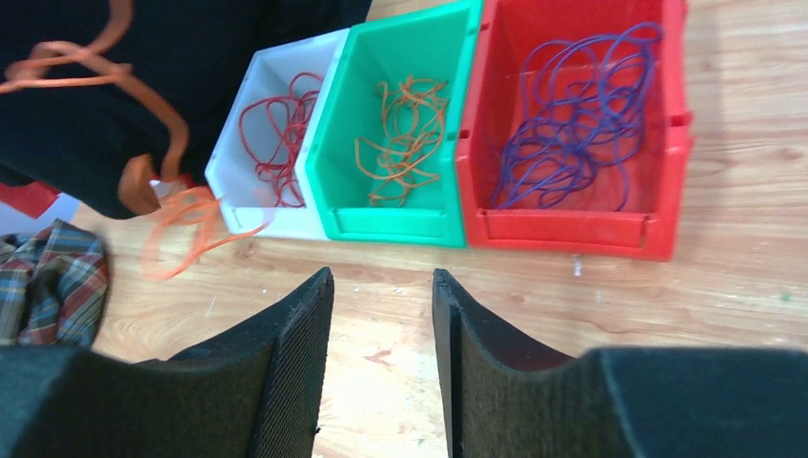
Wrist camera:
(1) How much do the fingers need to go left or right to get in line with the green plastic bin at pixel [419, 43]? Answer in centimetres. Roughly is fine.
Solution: right: 2
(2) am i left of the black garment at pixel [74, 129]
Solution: no
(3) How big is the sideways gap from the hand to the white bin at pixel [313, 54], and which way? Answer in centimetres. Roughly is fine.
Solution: left: 8
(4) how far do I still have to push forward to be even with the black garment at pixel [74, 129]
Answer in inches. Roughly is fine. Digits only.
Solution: 7
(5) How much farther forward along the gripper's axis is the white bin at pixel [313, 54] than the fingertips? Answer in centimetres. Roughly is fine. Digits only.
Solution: 29
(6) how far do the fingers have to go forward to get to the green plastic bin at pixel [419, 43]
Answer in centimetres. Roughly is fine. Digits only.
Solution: 26
